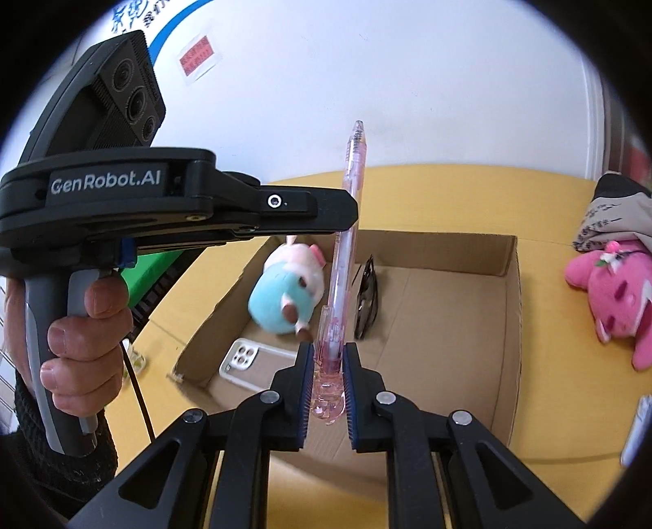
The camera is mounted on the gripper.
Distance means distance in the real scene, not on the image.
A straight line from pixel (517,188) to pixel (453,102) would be 32 centimetres long.
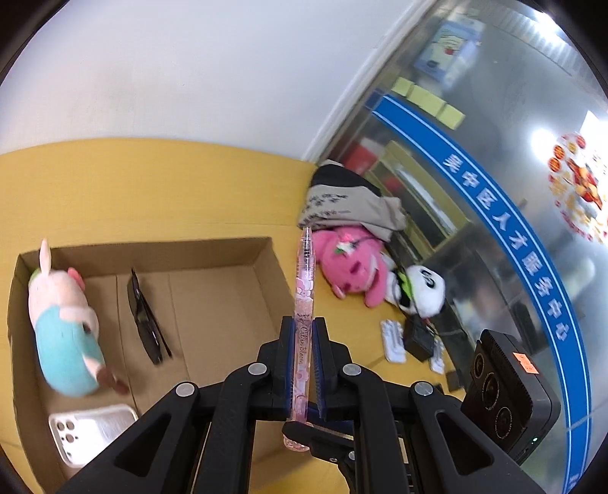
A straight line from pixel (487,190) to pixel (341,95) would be 62 centimetres long.
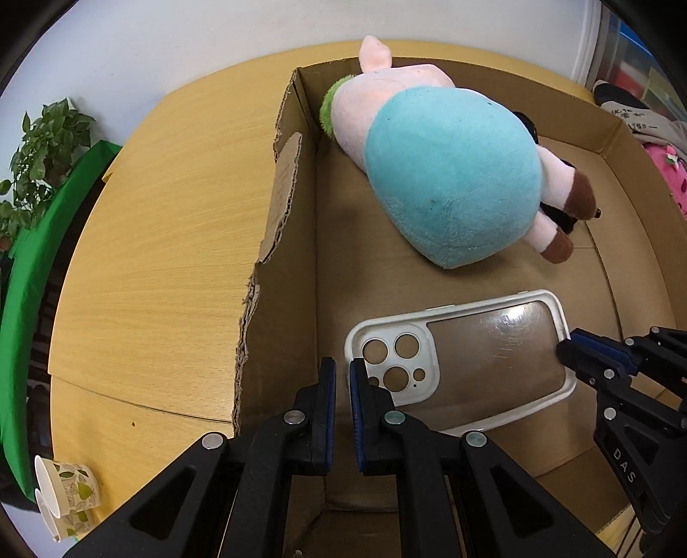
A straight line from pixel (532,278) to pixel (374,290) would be 12 centimetres long.
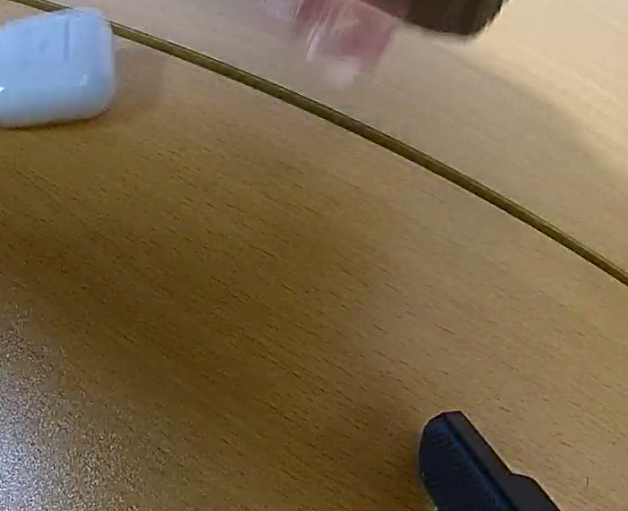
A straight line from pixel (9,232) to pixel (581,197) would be 19 centimetres long.
